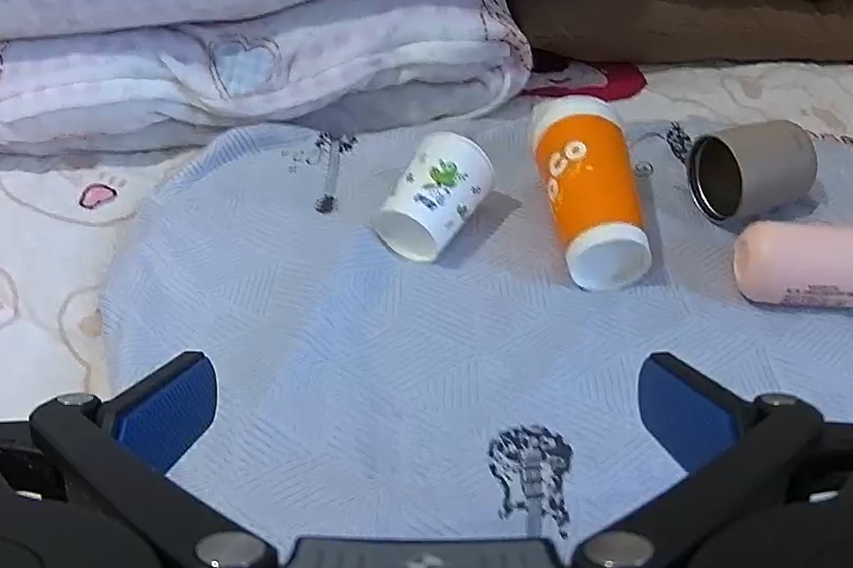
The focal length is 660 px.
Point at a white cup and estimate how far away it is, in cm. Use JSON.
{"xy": [434, 207], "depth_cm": 46.0}
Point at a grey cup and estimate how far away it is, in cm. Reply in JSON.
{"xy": [754, 179], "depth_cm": 46.9}
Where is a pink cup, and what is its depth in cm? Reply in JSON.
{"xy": [806, 265], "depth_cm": 40.6}
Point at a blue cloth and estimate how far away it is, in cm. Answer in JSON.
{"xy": [377, 330], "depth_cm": 43.3}
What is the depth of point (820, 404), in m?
0.370
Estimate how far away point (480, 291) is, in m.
0.460
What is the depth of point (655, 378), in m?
0.131
